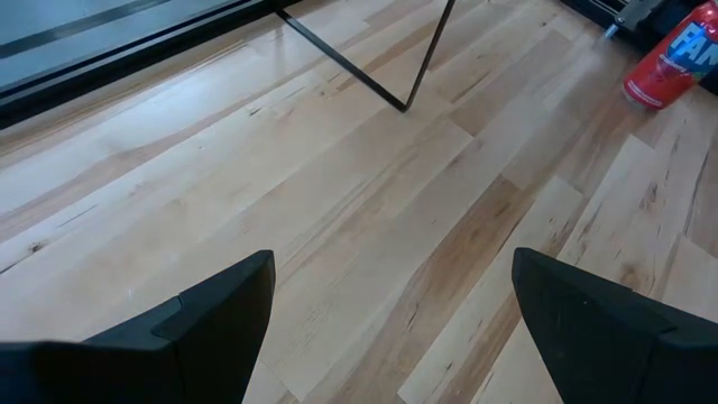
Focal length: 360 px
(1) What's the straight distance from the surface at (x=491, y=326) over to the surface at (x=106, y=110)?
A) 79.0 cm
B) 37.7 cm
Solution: B
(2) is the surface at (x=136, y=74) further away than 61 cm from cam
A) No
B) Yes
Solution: A
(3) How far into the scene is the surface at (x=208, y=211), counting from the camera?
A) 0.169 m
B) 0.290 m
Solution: B
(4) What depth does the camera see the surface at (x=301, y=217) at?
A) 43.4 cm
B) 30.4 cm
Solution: B
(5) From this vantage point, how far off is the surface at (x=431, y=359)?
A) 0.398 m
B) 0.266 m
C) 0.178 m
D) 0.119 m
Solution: B
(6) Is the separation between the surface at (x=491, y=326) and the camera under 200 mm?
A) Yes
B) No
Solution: B
